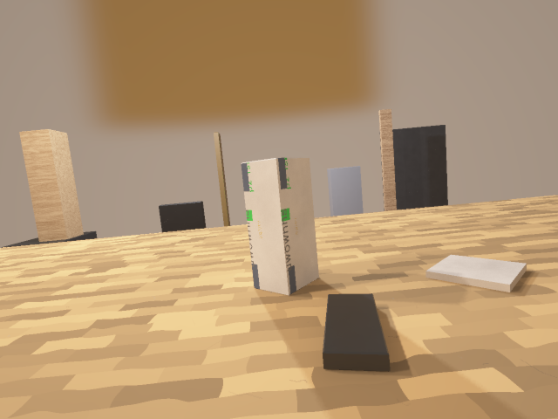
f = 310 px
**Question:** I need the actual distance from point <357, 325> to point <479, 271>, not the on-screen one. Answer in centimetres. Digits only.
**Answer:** 15.1

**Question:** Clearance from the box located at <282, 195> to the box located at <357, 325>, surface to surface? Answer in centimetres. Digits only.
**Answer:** 4.2

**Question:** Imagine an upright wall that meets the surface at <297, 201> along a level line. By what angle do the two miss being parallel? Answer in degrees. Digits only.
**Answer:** 0

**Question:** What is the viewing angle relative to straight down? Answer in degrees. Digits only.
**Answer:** 84

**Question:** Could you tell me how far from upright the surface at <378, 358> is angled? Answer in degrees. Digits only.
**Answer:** 3

